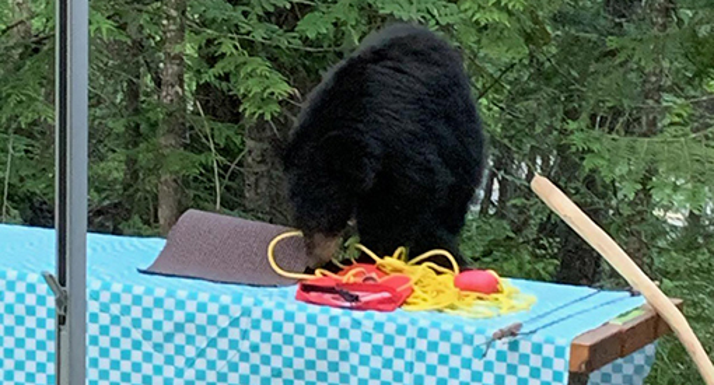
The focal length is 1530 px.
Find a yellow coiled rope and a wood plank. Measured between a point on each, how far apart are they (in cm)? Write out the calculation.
Yellow coiled rope: pixel (427, 284), depth ≈ 393.3 cm
Wood plank: pixel (616, 340), depth ≈ 363.3 cm
Offset across the image ≈ 44.9 cm
Depth offset = 393.3 - 363.3 = 30.0 cm
Distance = √(offset across the image² + depth offset²) = √(44.9² + 30.0²) = 54.0 cm
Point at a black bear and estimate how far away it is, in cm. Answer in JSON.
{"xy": [387, 147], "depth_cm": 392.1}
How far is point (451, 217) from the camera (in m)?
4.170
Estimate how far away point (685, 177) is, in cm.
578.4
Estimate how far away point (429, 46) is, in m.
4.117
